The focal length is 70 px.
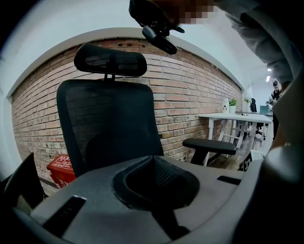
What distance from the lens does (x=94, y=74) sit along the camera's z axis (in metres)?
0.406

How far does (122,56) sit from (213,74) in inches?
51.03

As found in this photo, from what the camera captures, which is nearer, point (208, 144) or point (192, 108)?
point (208, 144)

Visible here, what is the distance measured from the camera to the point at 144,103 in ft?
1.493

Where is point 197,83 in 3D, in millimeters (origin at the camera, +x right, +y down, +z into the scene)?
(532, -441, 695)

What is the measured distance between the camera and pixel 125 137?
1.171 feet

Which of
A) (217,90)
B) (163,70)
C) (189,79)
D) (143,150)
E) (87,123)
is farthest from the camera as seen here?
(217,90)

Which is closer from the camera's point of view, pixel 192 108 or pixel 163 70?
pixel 163 70

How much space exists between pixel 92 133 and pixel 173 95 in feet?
2.095

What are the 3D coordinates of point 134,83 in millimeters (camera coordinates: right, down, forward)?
(-127, -268, 459)

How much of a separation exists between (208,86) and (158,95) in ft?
2.495

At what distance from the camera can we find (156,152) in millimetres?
430

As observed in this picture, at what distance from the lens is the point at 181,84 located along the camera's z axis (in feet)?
2.059

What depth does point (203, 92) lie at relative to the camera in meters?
0.731

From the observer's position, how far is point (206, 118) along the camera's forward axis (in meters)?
0.767

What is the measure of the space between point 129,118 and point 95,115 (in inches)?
6.80

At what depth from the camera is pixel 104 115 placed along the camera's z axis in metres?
0.315
